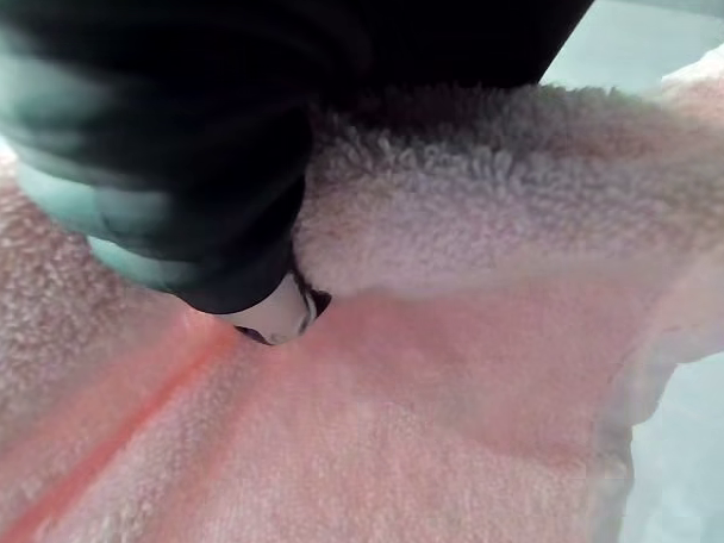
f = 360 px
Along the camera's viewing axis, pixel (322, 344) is one hundred twenty-eight millimetres out.
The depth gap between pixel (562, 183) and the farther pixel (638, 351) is thirty-five millimetres.
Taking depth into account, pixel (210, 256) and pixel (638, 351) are one hundred forty-one millimetres apart.
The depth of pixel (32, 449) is ninety-nine millimetres.
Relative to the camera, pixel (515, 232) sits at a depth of ninety-five millimetres.
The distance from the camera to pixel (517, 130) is eighty-seven millimetres.
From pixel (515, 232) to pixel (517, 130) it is twenty-five millimetres.
